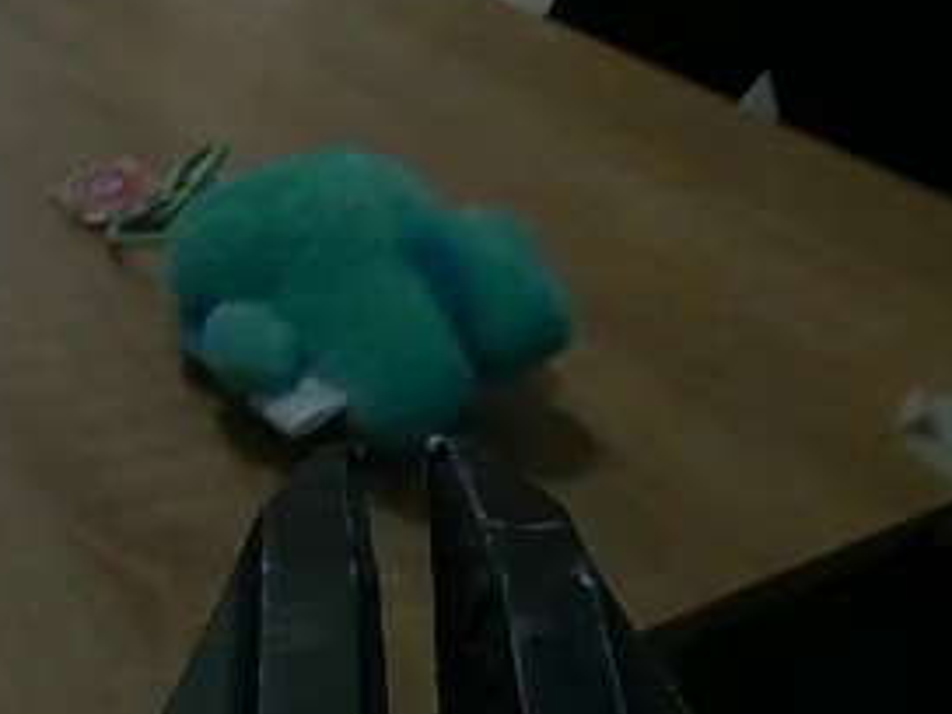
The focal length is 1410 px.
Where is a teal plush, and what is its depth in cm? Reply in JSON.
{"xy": [358, 285], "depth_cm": 31.8}
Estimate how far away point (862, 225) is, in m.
0.481
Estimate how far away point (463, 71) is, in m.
0.577
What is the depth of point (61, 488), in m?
0.296
